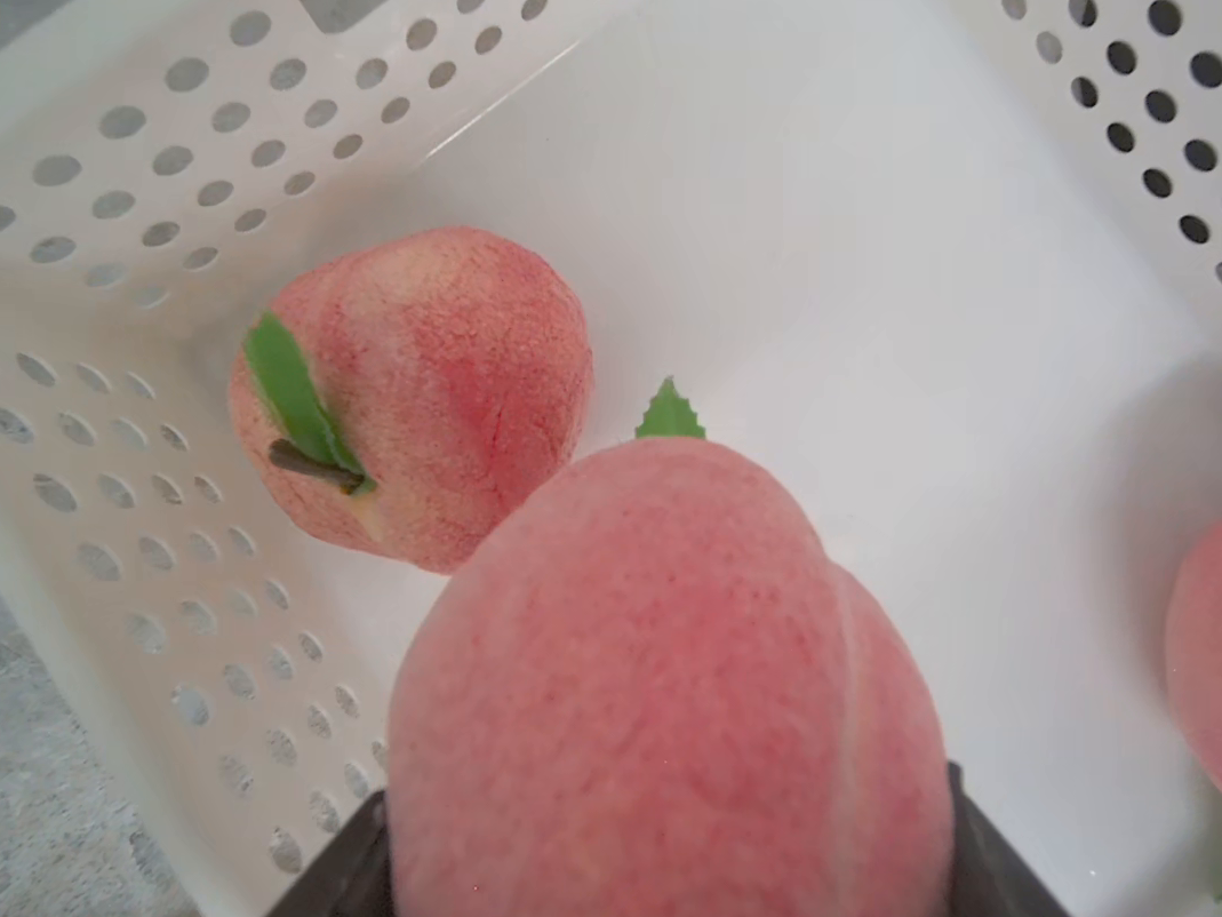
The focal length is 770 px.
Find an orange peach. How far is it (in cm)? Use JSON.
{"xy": [439, 331], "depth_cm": 14.0}
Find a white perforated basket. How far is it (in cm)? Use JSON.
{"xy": [973, 144], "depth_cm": 21.1}
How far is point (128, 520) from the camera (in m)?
0.153
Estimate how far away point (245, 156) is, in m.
0.162
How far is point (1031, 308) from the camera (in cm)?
20.8
